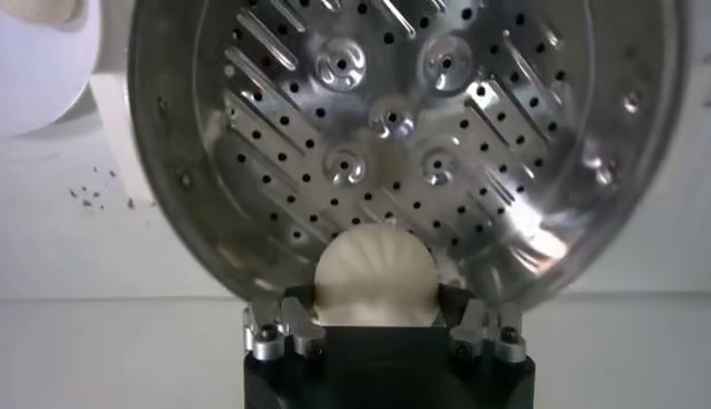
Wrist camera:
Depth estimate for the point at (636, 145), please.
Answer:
207 mm
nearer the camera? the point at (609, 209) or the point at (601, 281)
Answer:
the point at (609, 209)
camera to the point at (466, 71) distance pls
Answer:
247 mm
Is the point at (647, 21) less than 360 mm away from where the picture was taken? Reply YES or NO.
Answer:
YES
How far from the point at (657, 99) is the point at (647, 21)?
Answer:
40 mm
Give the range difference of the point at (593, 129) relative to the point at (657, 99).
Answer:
43 mm
